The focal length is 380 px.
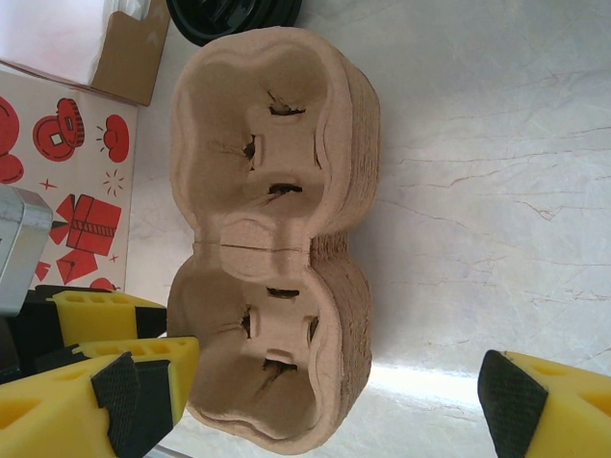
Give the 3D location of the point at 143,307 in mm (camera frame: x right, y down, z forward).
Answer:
(-93, 45, 216)

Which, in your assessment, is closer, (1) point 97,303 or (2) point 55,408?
(2) point 55,408

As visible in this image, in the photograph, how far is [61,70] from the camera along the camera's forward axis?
1.009 ft

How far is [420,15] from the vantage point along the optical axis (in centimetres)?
24.2

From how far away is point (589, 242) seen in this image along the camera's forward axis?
209mm

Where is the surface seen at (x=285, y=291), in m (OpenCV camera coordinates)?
(-0.012, 0.038, 0.230)

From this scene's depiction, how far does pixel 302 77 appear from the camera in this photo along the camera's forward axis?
19.7 cm

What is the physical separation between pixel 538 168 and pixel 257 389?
208 mm

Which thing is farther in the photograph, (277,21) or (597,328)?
(277,21)

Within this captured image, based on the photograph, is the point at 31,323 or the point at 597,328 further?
the point at 597,328

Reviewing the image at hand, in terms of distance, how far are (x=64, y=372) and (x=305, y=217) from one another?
125 millimetres

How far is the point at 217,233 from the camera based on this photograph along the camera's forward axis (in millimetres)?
208

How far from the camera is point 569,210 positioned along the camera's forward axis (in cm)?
21.2

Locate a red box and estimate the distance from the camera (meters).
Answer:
[56,142], 0.290 meters

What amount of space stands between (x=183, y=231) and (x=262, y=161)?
13.6 centimetres

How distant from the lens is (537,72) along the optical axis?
21.6 cm

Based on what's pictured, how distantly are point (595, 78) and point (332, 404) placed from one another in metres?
0.220

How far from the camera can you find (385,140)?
25.5cm
